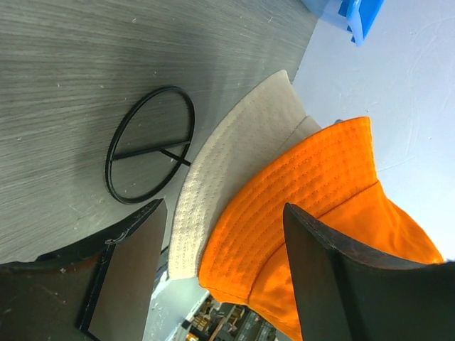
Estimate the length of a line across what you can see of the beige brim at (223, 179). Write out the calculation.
True size ~ 16.1 cm
Opposite edges: (170, 244), (296, 94)
Size in pixels = sqrt((296 - 170)**2 + (244 - 94)**2) = 196 px
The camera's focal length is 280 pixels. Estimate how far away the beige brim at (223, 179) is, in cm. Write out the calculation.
Depth = focal length * true size / size in pixels = 280 * 16.1 / 196 = 23.0 cm
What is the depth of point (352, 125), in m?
0.202
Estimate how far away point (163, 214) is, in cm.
14.3
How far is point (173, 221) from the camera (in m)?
0.211
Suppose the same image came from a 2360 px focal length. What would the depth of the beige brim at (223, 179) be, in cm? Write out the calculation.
Depth = focal length * true size / size in pixels = 2360 * 16.1 / 196 = 193.9 cm
